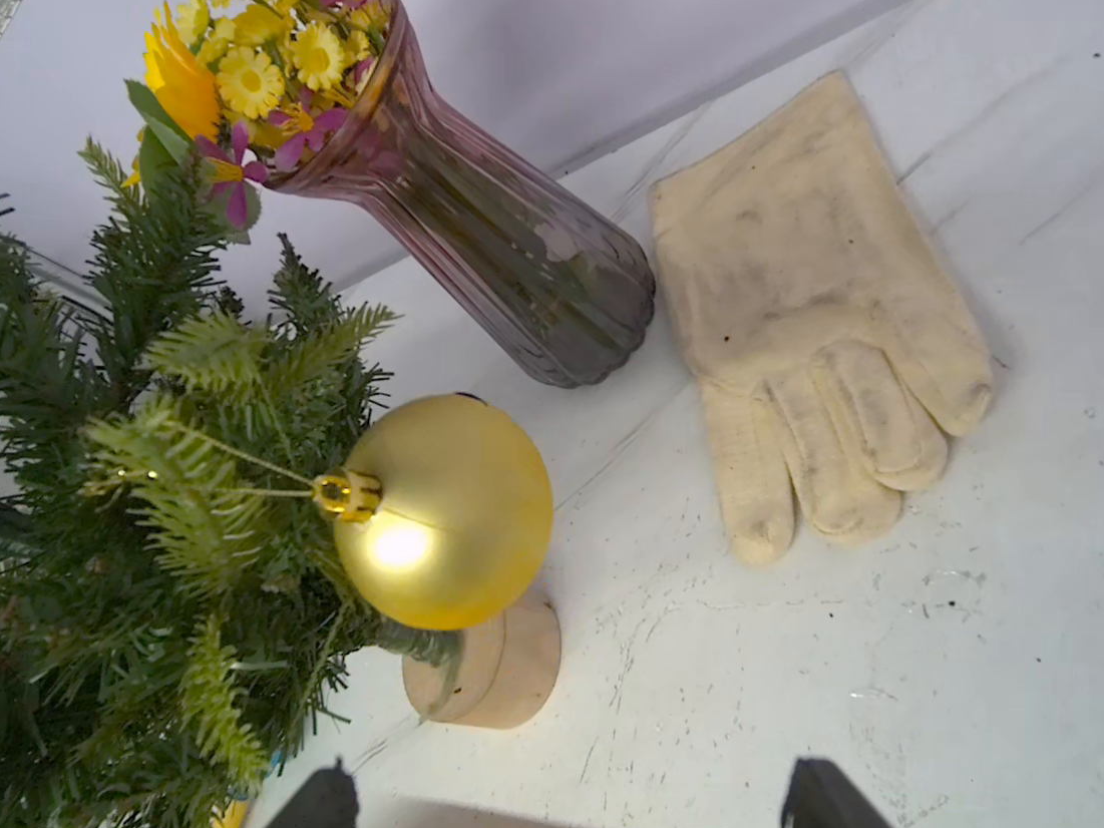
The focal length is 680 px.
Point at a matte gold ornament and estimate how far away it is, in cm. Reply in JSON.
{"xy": [438, 498], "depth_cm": 20.8}
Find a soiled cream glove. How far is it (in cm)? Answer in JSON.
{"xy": [826, 332], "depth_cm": 33.6}
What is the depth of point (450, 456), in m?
0.213
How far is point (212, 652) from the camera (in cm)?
17.5
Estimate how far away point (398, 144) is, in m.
0.297
